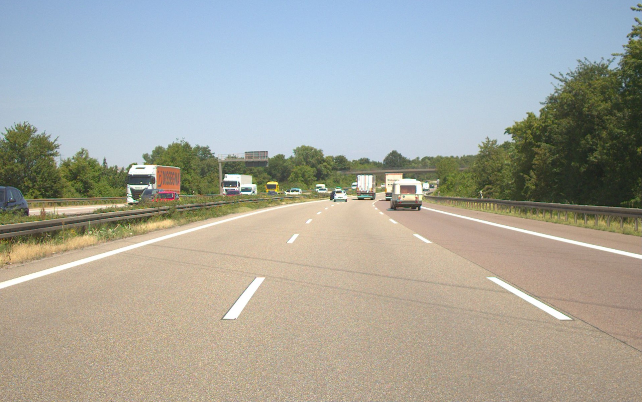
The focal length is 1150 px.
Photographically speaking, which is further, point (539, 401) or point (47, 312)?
point (47, 312)

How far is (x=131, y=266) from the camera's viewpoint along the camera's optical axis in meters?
21.3

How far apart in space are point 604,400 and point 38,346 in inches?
210

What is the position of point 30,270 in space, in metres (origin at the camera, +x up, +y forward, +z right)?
(-1.30, 20.42, -5.13)

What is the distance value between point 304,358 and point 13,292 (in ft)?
24.8

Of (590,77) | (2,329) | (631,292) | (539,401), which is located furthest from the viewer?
(590,77)

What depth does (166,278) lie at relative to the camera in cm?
1839

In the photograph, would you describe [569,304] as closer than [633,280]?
Yes

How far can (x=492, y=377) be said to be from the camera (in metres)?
9.03

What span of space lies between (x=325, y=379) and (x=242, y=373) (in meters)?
0.69

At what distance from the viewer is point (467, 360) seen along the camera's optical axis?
9.89m

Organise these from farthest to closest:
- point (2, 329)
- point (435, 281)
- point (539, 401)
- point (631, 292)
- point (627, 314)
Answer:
point (435, 281)
point (631, 292)
point (627, 314)
point (2, 329)
point (539, 401)

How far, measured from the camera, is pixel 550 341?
11.1 meters

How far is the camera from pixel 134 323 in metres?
12.4

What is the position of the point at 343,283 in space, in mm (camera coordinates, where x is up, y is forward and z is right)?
(-1329, 17636, 375)

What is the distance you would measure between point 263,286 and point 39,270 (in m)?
5.39

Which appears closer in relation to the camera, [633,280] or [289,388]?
[289,388]

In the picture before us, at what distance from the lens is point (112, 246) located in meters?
28.3

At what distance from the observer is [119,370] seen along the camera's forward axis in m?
9.31

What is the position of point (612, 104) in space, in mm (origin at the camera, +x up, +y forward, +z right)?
(4771, 59250, 15201)

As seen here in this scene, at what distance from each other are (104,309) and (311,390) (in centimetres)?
602

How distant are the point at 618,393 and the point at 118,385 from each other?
371 cm

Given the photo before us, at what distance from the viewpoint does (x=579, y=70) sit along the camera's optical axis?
63.4 m
